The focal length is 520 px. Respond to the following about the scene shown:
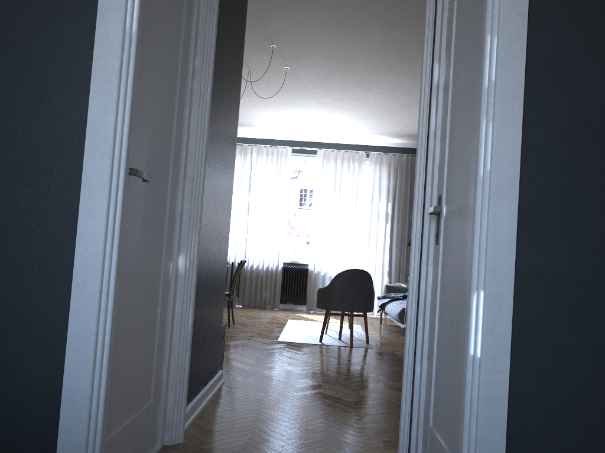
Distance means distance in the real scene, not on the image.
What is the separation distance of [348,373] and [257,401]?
3.89ft

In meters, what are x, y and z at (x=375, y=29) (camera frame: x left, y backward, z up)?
(-0.66, -4.77, 1.87)

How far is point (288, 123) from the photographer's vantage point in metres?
8.28

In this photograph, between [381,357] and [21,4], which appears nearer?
[21,4]

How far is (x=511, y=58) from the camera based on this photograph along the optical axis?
1.40 meters

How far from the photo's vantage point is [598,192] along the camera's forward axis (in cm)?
141

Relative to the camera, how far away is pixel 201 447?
2.31 meters

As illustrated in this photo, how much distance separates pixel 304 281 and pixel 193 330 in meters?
6.25

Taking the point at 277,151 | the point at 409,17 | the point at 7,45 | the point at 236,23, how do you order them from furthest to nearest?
the point at 277,151
the point at 409,17
the point at 236,23
the point at 7,45

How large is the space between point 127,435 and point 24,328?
0.65 m

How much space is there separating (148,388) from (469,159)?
1.52m

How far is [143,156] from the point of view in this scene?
73.9 inches

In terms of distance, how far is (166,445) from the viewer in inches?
90.9

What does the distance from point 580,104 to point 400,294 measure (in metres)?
6.00

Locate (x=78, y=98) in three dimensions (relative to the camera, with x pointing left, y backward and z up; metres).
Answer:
(0.63, -1.47, 0.38)

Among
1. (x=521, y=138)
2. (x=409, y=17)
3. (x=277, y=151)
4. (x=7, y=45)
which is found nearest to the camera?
(x=521, y=138)

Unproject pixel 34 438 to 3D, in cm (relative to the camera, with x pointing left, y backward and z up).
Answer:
(73, -142, -55)

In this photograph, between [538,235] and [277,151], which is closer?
[538,235]

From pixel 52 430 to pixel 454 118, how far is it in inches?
69.3

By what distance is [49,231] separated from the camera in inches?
57.2

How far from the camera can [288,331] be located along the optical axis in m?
6.18

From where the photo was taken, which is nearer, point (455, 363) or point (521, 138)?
point (521, 138)

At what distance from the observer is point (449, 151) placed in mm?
2136
